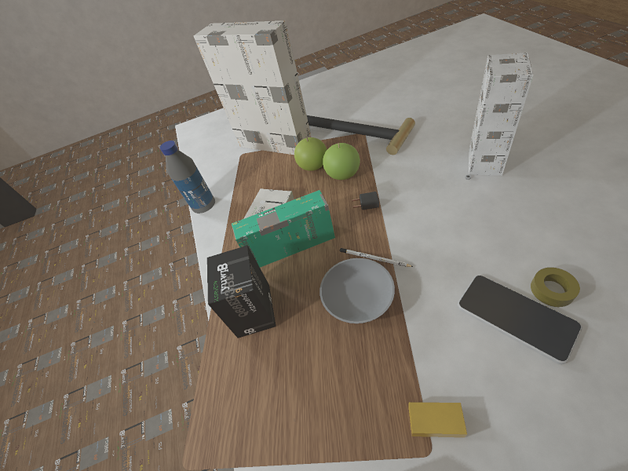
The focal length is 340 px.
Prompt: So how far is the hammer seen at <368, 130> from the plug seen at <367, 201>?
(A) 4.6 in
(B) 9.4 in
(C) 19.2 in
(D) 2.2 in
Response: B

Prompt: Is it the case that the hammer seen at <368, 130> lies farther from the camera than the bowl seen at <357, 290>?
(A) Yes
(B) No
Response: A

Prompt: Which is the far one, the box seen at <286, 228> or the surface at <71, 234>?
(A) the box seen at <286, 228>
(B) the surface at <71, 234>
Response: B

